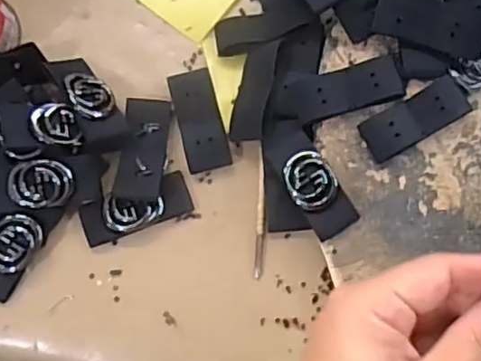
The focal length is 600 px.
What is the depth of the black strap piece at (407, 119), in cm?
33.4
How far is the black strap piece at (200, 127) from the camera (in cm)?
35.0
